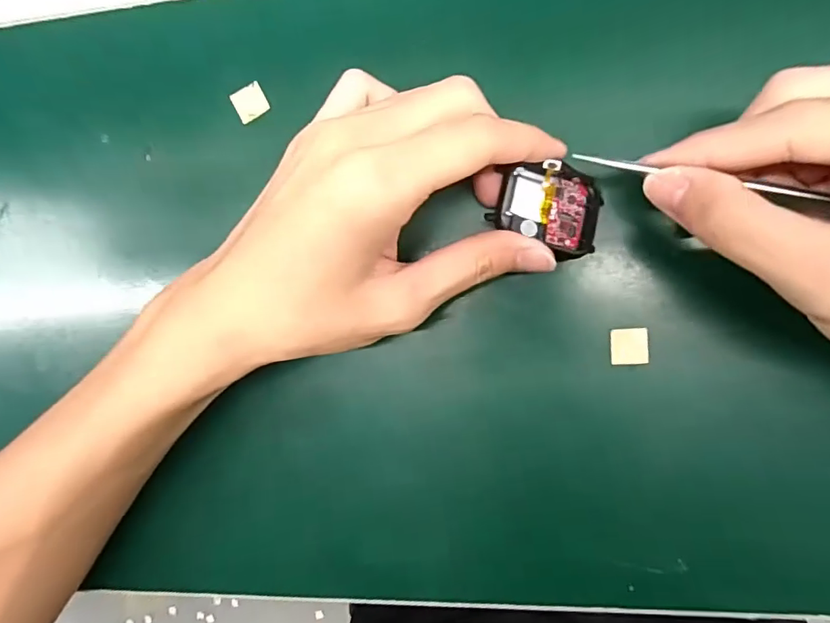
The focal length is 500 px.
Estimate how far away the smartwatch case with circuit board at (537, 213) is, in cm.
21.1
